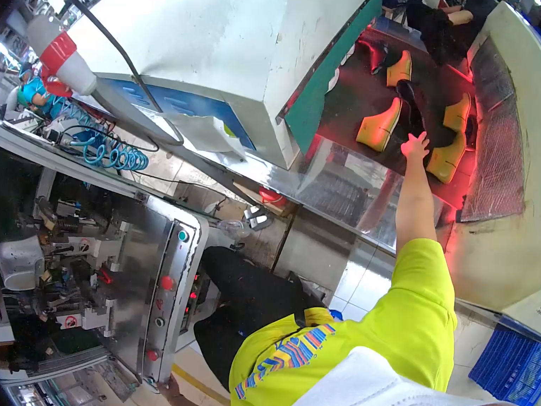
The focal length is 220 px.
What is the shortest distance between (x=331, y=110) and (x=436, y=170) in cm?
43.5

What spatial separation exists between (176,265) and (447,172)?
3.015ft

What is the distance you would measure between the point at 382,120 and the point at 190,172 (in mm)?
1526

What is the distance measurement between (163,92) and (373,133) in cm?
67.5

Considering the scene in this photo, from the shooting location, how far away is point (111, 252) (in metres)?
0.687

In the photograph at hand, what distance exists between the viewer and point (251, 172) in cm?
74.9

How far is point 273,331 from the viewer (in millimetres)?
440

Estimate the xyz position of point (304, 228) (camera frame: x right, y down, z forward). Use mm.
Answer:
(210, 161, 1349)

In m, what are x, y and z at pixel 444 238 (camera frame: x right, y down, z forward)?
(0.595, 0.120, 0.559)

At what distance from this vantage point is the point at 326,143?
3.245 ft

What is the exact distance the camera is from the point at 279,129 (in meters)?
0.453

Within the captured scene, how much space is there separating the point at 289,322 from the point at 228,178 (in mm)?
592

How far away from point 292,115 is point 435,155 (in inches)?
20.90

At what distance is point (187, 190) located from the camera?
1578 mm

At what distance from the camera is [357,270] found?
50.18 inches

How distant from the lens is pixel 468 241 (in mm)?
418

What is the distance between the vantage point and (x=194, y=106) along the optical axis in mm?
560

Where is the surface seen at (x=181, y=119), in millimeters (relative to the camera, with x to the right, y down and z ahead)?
(-275, -257, 592)

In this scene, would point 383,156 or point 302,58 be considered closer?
point 302,58
